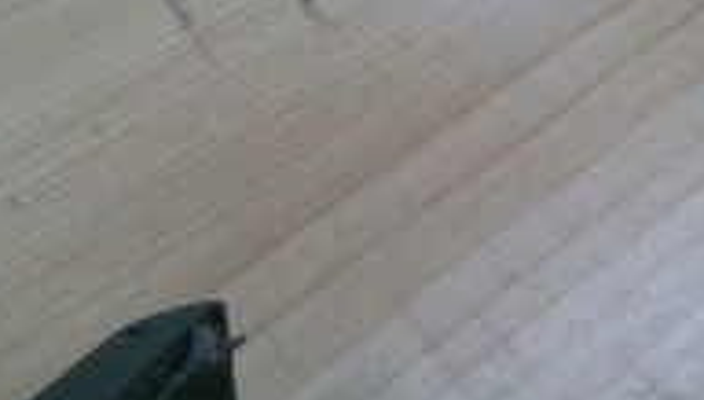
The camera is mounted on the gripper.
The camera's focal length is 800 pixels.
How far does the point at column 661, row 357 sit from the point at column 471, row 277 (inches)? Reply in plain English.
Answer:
Measured point to point, the point at column 471, row 277 and the point at column 661, row 357 are 1.3 inches apart.
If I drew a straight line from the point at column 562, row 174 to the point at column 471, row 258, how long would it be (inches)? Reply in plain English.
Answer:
The Euclidean distance from the point at column 562, row 174 to the point at column 471, row 258 measures 0.9 inches.
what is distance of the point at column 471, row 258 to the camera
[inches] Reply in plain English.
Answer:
The distance from the camera to the point at column 471, row 258 comes out to 5.3 inches.
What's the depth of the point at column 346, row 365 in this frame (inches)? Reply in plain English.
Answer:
The camera sees the point at column 346, row 365 at a depth of 5.1 inches.
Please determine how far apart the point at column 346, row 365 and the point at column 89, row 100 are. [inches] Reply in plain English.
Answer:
The Euclidean distance from the point at column 346, row 365 to the point at column 89, row 100 measures 3.1 inches.
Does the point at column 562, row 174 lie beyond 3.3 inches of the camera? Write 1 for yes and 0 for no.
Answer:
1
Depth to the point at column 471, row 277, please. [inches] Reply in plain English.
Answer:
Looking through the camera, the point at column 471, row 277 is about 5.2 inches away.
